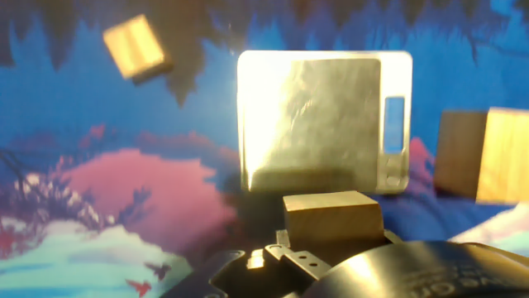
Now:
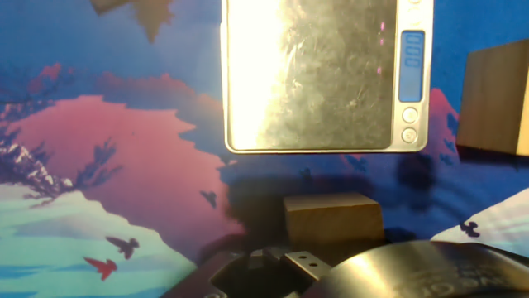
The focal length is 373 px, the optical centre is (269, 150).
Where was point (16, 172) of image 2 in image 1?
[68, 211]
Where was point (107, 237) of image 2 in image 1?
[144, 263]
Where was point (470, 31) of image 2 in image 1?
[444, 91]
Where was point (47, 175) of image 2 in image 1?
[94, 213]
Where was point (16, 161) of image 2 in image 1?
[68, 202]
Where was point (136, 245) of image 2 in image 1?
[168, 269]
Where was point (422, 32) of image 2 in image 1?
[402, 98]
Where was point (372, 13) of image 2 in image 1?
[360, 85]
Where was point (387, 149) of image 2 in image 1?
[374, 189]
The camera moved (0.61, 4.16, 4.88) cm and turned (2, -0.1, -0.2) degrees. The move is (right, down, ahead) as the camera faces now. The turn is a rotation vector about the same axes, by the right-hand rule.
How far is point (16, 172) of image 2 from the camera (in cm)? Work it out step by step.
Match in image 1: (68, 211)
Lens distortion: small
Corrected for the turn = (68, 211) rotated by (-2, 0.1, 0.2) degrees = (67, 224)
Parallax in y = 224 − 172 = 52 px
Pixels from centre = 224 − 150 = 74 px
Depth = (focal length × move down − pixels from centre × move ahead) ÷ parallax = (373 × 4.16 − 74 × 4.88) ÷ 52 = (1551.68 − 361.12) ÷ 52 = 1190.56 ÷ 52 = 22.9 cm
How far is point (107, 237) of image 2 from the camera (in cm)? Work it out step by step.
Match in image 1: (144, 263)
Lens distortion: small
Corrected for the turn = (144, 263) rotated by (-2, 0.1, 0.2) degrees = (143, 277)
Parallax in y = 277 − 237 = 40 px
Pixels from centre = 277 − 150 = 127 px
Depth = (focal length × move down − pixels from centre × move ahead) ÷ parallax = (373 × 4.16 − 127 × 4.88) ÷ 40 = (1551.68 − 619.76) ÷ 40 = 931.92 ÷ 40 = 23.3 cm
